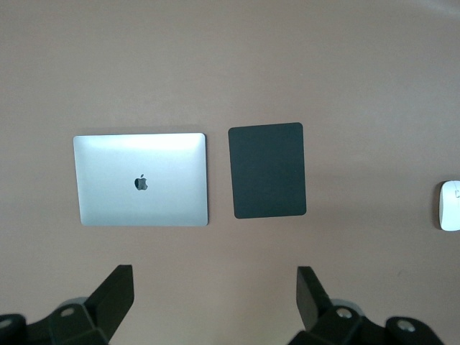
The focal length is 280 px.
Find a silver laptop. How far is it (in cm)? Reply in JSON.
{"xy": [138, 179], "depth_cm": 63.9}
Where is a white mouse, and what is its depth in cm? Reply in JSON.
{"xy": [449, 198], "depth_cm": 59.5}
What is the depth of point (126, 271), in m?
0.14
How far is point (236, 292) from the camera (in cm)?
67.2
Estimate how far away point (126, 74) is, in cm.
61.8
